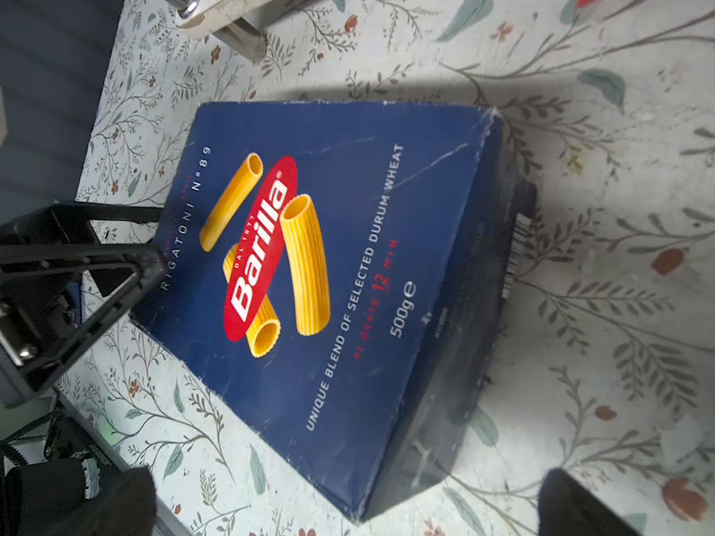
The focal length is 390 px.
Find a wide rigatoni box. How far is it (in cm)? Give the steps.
Position in the image: (345, 220)
Edge pixels: (276, 450), (381, 102)
Size in the image = √((381 − 276)² + (450 − 102)²) = 363 px
Real size ≈ 13.8 cm
Distance = focal length × real size / size in the image = 390 × 13.8 / 363 = 14.8 cm
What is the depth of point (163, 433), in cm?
33.1
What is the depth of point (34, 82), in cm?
54.8
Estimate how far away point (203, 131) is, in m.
0.24
